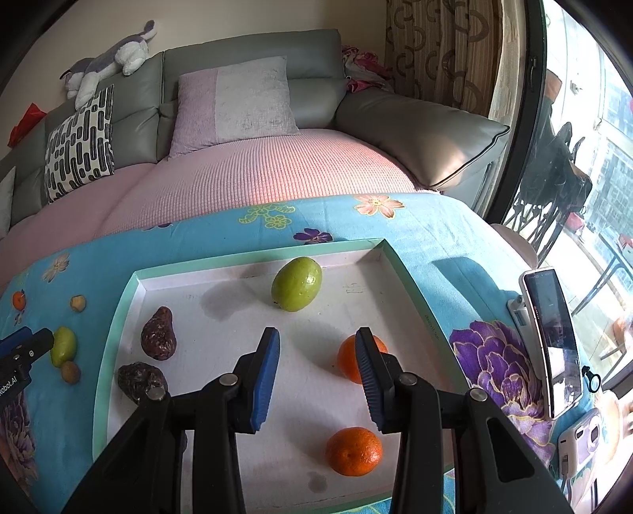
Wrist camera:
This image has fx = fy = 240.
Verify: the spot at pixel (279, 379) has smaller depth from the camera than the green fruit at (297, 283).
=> yes
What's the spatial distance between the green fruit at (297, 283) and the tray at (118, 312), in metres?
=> ~0.186 metres
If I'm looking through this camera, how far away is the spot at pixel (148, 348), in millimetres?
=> ~163 millimetres
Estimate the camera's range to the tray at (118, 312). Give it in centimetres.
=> ~18.2 centimetres
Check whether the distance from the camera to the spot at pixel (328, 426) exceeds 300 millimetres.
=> no
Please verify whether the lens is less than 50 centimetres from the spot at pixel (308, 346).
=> yes
